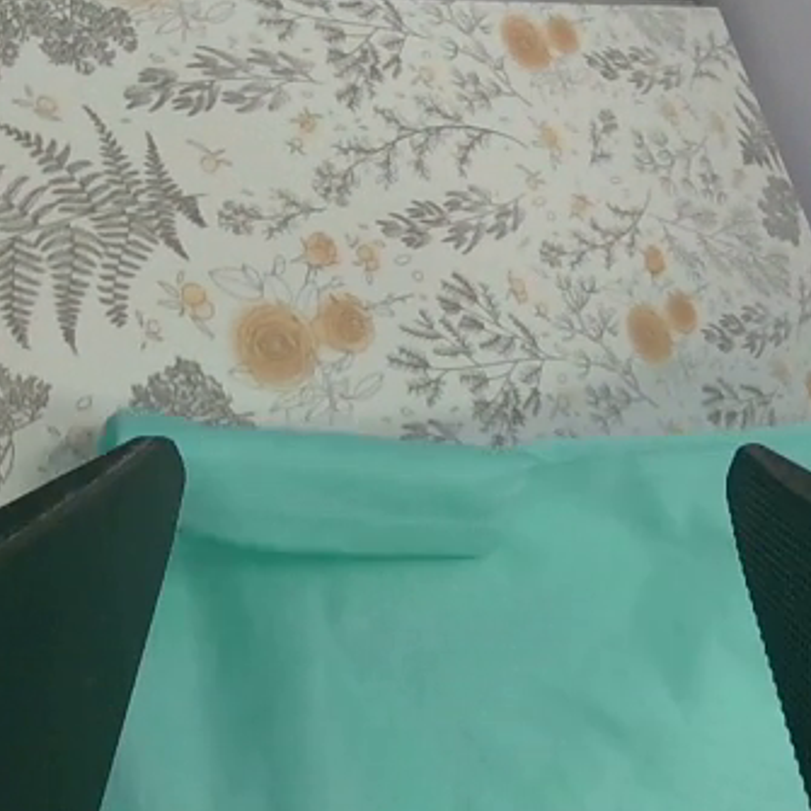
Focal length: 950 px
What distance is the teal cloth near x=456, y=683 from the robot's fingertips? Round it.
about 28 centimeters
